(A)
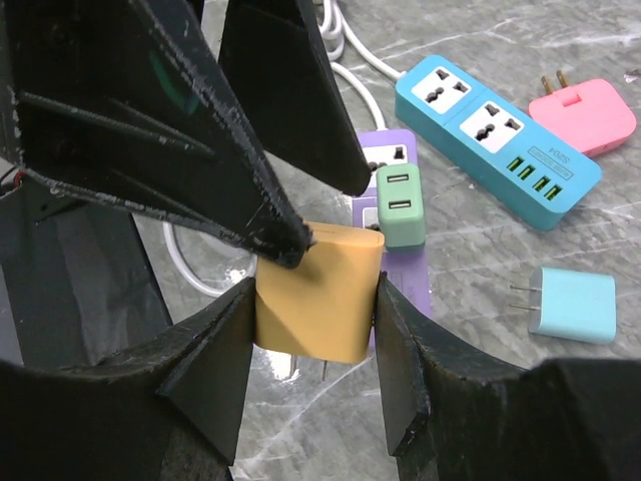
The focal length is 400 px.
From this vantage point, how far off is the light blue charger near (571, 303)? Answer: 0.239 metres
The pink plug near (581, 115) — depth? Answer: 0.292 metres
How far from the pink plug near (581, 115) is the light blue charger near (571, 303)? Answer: 0.148 metres
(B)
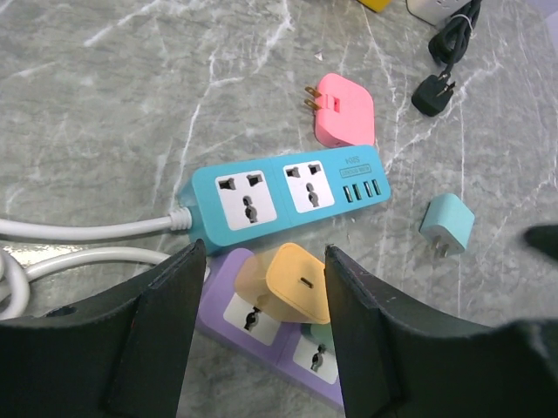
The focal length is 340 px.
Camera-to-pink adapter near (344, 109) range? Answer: 0.295 metres
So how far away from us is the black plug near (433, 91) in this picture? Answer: 0.362 metres
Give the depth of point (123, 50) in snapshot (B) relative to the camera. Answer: 0.228 metres
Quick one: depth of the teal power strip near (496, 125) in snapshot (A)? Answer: 0.285 metres
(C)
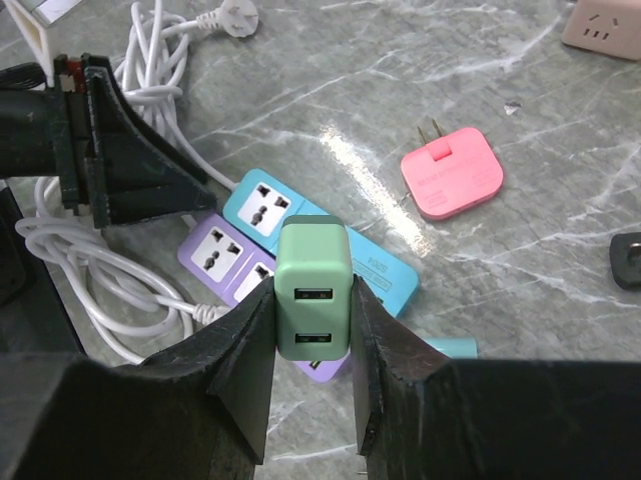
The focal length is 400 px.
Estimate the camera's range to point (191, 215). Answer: 0.346 metres
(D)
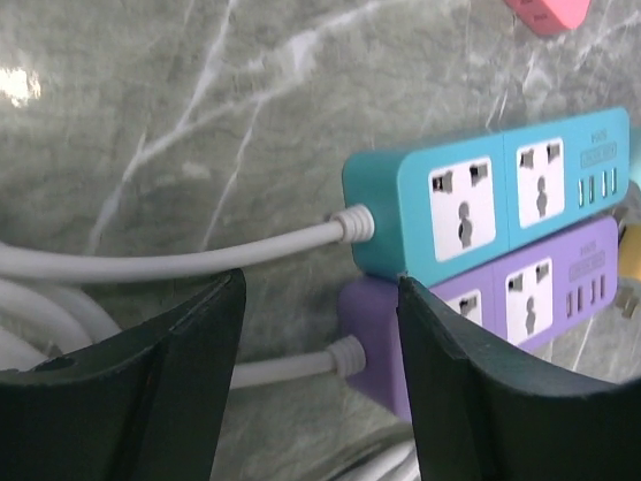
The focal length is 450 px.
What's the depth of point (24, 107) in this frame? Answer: 0.117 metres
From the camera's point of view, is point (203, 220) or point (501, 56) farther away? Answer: point (501, 56)
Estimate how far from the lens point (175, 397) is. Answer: 0.092 metres
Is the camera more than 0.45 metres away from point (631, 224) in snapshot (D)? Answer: no
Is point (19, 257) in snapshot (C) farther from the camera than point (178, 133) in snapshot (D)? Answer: yes
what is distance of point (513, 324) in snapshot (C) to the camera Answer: 0.275 metres
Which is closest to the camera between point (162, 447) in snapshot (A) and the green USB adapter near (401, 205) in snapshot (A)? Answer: point (162, 447) in snapshot (A)
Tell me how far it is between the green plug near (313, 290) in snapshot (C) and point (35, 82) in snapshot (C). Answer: 0.254 metres
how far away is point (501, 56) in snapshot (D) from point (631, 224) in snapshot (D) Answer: 0.167 metres
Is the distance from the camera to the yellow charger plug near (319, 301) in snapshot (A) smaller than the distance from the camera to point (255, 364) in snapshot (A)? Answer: yes
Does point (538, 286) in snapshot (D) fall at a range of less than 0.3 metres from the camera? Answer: yes
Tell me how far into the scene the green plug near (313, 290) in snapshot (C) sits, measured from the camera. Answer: 0.128 metres
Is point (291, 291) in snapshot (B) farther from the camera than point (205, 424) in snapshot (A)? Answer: yes
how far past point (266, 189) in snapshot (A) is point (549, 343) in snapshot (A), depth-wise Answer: 0.158 metres
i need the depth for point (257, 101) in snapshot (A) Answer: 0.161 metres
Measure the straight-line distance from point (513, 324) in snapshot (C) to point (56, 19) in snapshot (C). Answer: 0.572 metres
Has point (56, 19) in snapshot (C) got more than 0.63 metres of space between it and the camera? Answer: no
